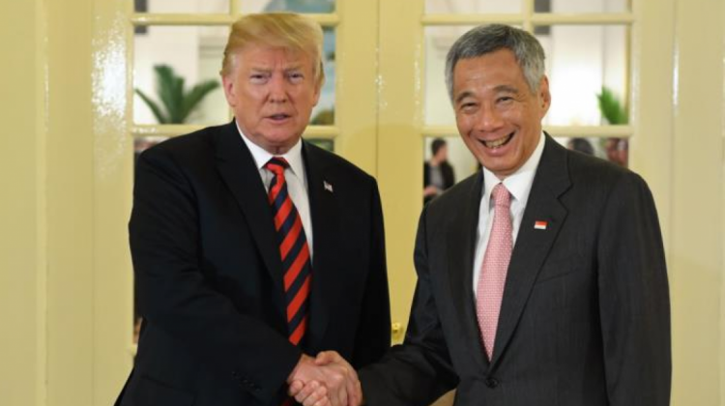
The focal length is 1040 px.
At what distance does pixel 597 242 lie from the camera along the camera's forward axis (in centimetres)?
204

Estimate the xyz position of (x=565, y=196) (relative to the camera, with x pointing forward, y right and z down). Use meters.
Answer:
(2.11, 0.41, -0.01)

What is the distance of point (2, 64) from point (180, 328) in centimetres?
122

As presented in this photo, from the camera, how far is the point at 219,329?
2.13 metres

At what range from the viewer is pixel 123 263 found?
123 inches

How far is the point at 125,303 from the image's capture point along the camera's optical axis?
3.14 m

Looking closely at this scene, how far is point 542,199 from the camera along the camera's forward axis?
2.13m

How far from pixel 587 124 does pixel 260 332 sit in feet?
4.47

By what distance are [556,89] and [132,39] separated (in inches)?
50.0

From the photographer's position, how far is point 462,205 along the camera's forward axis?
2318 mm

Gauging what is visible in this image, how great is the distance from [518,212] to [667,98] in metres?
1.08

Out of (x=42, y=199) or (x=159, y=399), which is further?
(x=42, y=199)

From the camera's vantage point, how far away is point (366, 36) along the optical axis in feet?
10.1

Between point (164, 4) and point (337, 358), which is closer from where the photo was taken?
point (337, 358)

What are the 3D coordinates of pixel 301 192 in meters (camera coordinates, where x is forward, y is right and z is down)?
(2.40, -0.14, -0.02)

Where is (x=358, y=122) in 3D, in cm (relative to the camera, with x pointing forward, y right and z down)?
(308, -1, -24)

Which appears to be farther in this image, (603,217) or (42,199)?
(42,199)

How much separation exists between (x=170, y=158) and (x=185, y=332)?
38cm

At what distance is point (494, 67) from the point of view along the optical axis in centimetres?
217

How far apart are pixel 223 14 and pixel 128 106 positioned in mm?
396

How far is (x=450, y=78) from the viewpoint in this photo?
2246 mm
